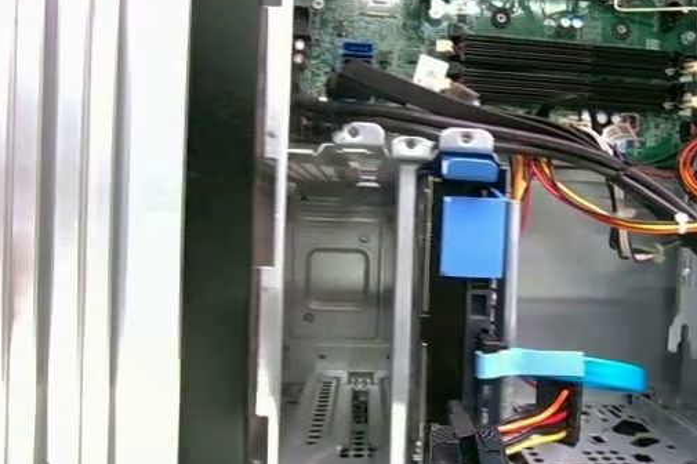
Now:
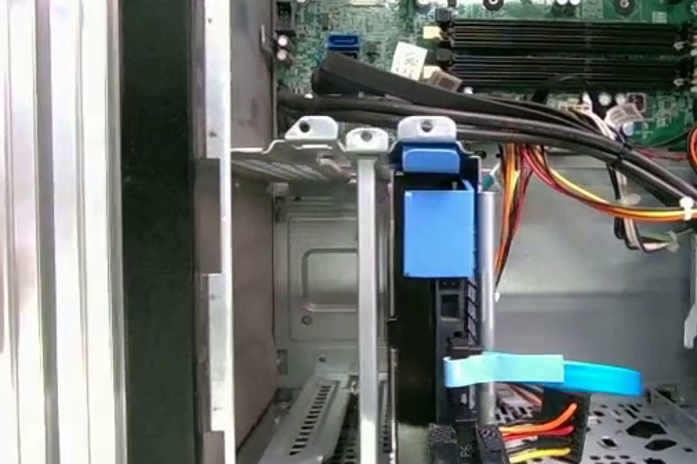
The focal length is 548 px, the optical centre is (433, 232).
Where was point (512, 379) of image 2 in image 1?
[537, 372]
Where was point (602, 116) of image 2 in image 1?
[600, 133]
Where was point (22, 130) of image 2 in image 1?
[26, 117]
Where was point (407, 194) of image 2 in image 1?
[446, 199]
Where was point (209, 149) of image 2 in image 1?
[267, 149]
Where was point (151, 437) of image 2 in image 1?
[202, 420]
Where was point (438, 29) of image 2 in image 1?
[450, 43]
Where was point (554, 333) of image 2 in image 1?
[544, 336]
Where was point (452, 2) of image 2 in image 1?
[461, 17]
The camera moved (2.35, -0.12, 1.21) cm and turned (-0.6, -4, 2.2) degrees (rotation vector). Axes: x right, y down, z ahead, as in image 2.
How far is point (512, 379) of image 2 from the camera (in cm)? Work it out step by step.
Same point in image 1: (537, 372)
Lens distortion: small
With the camera's turn undone = (537, 372) rotated by (0.6, 4, -2.2) degrees = (582, 363)
Disparity in x = 582 - 512 = 70 px
Pixels from centre = 582 - 433 = 149 px
Depth = (focal length * move right - pixels from centre * move ahead) / disparity = (548 * 2.35 - 149 * 1.21) / 70 = (1287.8 - 180.29) / 70 = 1107.51 / 70 = 15.8 cm
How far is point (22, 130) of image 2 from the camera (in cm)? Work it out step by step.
Same point in image 1: (26, 117)
Lens distortion: small
With the camera's turn undone = (26, 117) rotated by (0.6, 4, -2.2) degrees = (78, 131)
Disparity in x = 78 - 22 = 56 px
Pixels from centre = 78 - 433 = -355 px
Depth = (focal length * move right - pixels from centre * move ahead) / disparity = (548 * 2.35 - (-355) * 1.21) / 56 = (1287.8 - (-429.55)) / 56 = 1717.35 / 56 = 30.7 cm
